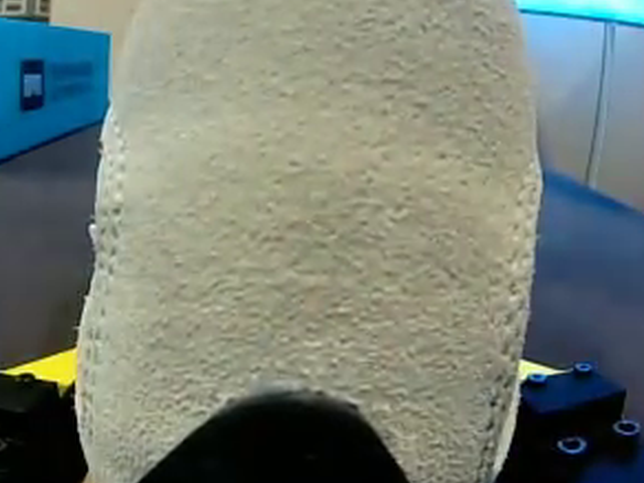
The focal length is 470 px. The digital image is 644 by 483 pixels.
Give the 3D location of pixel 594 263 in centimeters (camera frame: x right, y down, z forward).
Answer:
(18.1, 2.1, 27.4)

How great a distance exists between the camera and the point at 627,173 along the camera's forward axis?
7.355 feet

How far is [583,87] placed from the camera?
2086mm

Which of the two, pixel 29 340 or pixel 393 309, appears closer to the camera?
pixel 393 309

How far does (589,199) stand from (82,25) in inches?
106.20

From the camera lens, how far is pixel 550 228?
340 mm

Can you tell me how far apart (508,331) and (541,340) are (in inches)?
6.14

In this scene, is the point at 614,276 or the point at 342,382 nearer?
the point at 342,382

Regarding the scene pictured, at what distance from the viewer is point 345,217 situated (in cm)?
5.2

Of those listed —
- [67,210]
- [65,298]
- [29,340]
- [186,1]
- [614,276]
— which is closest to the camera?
[186,1]

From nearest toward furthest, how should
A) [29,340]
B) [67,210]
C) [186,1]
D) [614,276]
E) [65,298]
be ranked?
[186,1] < [29,340] < [65,298] < [614,276] < [67,210]

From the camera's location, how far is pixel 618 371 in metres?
0.163

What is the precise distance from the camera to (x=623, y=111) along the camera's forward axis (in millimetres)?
2131

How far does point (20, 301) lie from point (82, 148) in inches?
13.18

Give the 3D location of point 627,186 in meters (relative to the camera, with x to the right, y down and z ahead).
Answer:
(1.768, -0.243, 2.266)

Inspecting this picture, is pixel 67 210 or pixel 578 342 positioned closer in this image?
pixel 578 342

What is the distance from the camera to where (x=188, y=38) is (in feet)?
0.166

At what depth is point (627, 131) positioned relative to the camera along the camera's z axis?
2.163 meters

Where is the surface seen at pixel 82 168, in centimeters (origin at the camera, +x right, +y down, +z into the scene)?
(-22.0, -6.2, 38.6)

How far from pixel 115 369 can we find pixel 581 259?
0.992 ft

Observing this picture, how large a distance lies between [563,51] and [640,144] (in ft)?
2.417

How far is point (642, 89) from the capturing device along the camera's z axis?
206.8 centimetres
